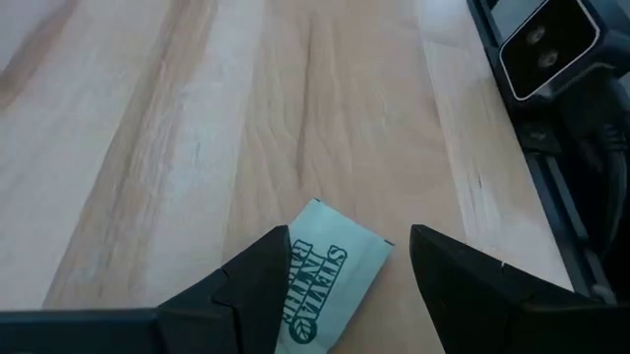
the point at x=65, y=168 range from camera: 0.097 m.
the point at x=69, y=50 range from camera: 0.115 m.
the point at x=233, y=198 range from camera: 0.105 m.
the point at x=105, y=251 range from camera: 0.089 m.
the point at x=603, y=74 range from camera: 0.141 m.
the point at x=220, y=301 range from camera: 0.059 m.
